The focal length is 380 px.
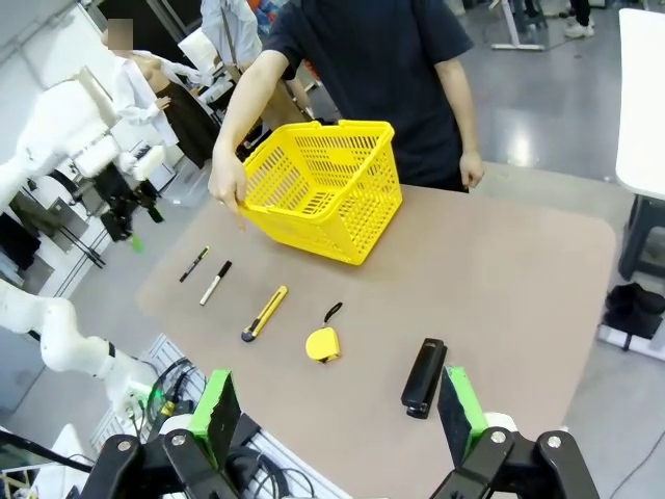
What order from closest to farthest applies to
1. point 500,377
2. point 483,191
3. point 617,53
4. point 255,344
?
point 500,377, point 255,344, point 483,191, point 617,53

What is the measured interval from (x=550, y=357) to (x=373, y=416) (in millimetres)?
285

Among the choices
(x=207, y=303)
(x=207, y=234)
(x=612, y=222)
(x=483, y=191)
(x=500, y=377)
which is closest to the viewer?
(x=500, y=377)

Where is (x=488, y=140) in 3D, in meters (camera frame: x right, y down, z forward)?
(0.967, -0.729, 2.135)

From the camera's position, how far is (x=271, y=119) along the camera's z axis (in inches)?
89.19

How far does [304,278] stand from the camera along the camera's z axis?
0.81 m

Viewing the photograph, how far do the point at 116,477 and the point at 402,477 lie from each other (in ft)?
1.62

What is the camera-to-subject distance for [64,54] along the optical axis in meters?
2.85

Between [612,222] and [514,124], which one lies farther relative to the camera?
[514,124]

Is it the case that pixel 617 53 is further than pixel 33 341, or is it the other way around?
pixel 33 341

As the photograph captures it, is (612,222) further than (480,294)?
Yes

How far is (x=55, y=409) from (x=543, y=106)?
15.030ft

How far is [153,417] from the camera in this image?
0.91 metres

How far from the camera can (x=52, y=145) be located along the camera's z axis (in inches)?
19.13

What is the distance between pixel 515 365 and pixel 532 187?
159.0 centimetres

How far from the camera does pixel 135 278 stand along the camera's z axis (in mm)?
3079

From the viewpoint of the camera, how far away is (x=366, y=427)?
0.55m

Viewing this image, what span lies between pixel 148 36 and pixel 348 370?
4.09 meters

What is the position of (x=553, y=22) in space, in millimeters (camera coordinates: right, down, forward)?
(2179, -2334, 2755)

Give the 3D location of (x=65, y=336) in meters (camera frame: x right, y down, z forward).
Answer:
(-0.655, 0.191, 0.748)

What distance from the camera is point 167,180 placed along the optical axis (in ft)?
12.92

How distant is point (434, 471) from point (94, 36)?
15.297 feet

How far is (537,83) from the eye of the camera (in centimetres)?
227.2
